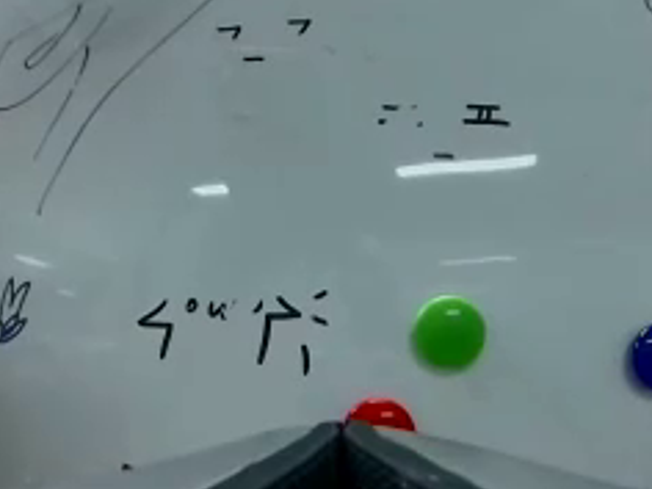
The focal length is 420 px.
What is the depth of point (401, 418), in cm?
15.7
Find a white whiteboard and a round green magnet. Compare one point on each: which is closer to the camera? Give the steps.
White whiteboard: at (158, 164), depth ≈ 21.4 cm
Round green magnet: at (446, 330), depth ≈ 16.4 cm
Comparison: 16.4 < 21.4
Closer to the camera: round green magnet
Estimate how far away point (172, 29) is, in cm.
25.1
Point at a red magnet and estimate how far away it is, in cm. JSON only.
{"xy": [379, 410], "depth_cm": 16.0}
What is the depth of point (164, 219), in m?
0.202
